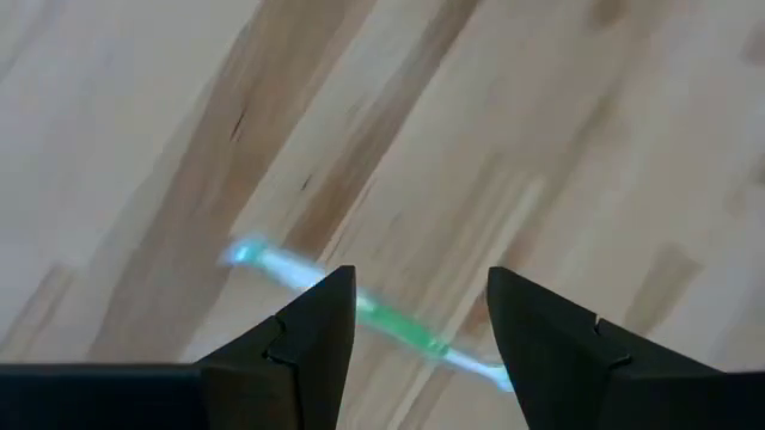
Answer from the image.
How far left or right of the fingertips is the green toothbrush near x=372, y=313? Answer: left by 1.7cm
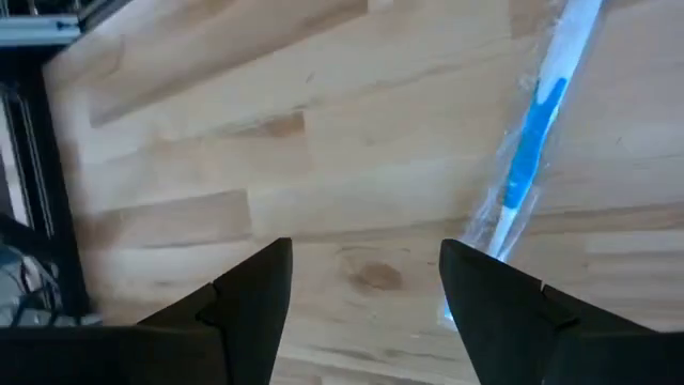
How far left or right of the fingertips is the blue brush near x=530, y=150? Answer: right by 7.6cm
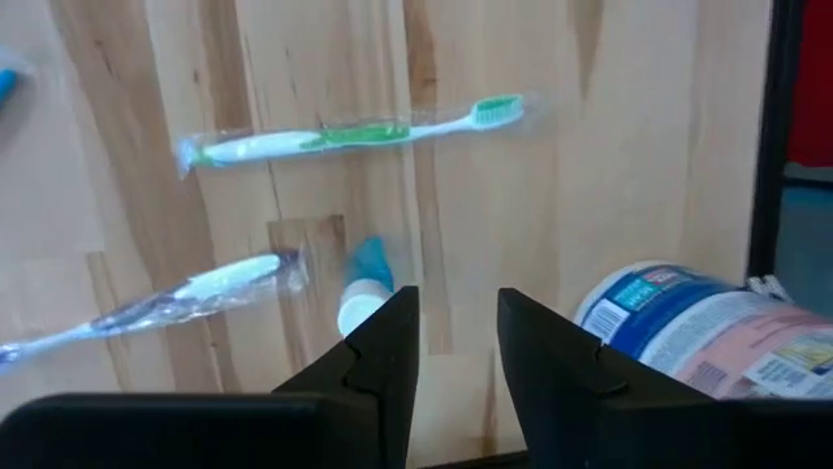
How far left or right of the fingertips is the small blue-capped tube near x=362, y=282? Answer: left by 3.6cm
